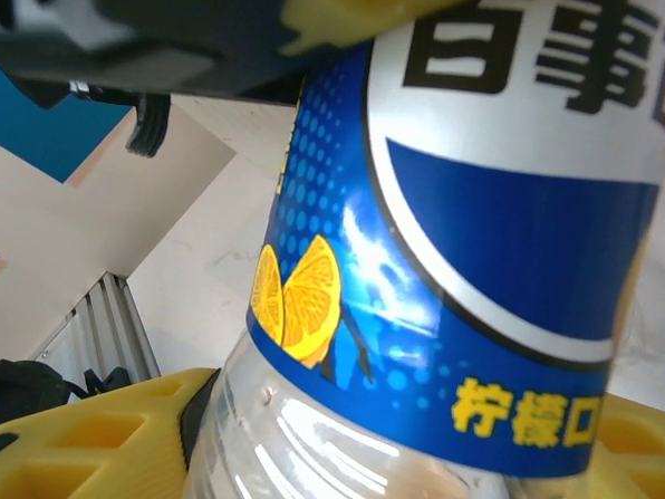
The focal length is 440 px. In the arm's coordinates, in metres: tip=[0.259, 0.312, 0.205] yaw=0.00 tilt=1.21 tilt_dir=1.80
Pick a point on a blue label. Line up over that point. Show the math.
Blue label: pixel (487, 243)
Where the gripper would land: (356, 387)
Gap right in the picture ≈ 0.040 m
Gap up in the picture ≈ -0.001 m
Picture right, in the arm's axes = (cos(yaw), sin(yaw)) = (cos(0.00), sin(0.00)) = (1.000, 0.000)
Picture up, in the arm's axes = (-sin(yaw), cos(yaw)) = (0.000, 1.000)
Move = gap right · picture right + gap up · picture up = 0.040 · (1.000, 0.000) + (-0.001) · (0.000, 1.000) = (0.040, -0.001) m
Target = tip + move = (0.259, 0.312) + (0.040, -0.001) = (0.299, 0.311) m
Length of the move = √(0.040² + (-0.001)²) = 0.040 m
Lined up already (within 0.02 m)? 0.040 ≥ 0.02, so no
